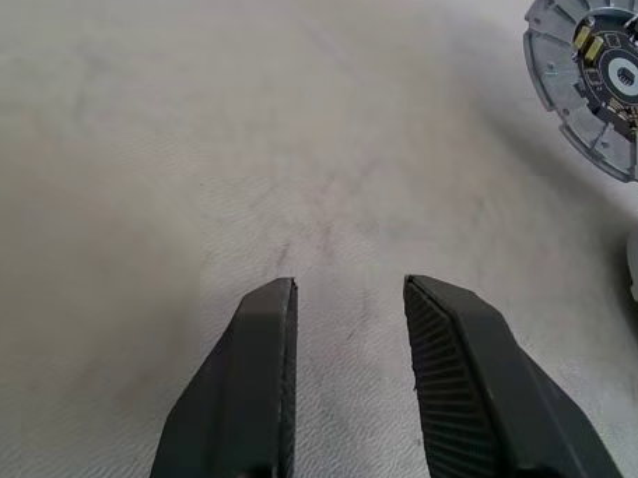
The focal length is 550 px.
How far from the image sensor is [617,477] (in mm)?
62

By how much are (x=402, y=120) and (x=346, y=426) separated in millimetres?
107

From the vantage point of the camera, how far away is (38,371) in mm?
90

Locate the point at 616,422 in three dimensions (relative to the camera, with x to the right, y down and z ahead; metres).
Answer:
(0.084, 0.052, 0.156)

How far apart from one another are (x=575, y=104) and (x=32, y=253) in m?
0.18

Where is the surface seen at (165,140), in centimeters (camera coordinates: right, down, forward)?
(-3.6, -2.3, 12.8)

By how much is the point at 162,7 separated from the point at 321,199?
0.07 meters

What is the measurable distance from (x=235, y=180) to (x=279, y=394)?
76 mm

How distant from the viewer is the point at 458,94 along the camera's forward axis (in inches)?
8.15

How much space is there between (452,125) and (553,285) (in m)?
0.06

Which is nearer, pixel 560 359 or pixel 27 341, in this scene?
pixel 27 341

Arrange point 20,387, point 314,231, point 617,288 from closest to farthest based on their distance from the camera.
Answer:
point 20,387 < point 314,231 < point 617,288

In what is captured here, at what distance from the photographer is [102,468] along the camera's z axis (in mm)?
87

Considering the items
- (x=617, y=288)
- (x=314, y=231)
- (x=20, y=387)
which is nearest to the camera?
(x=20, y=387)

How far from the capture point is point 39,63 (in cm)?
12.1

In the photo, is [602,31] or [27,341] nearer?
[27,341]

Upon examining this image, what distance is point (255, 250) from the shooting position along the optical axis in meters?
0.12

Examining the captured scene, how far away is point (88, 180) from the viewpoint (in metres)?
0.11

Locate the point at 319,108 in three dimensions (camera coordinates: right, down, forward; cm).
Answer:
(0.0, -3.8, 16.2)

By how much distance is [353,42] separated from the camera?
0.19 meters

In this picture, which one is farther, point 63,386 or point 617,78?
point 617,78

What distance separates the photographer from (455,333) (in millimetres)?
74
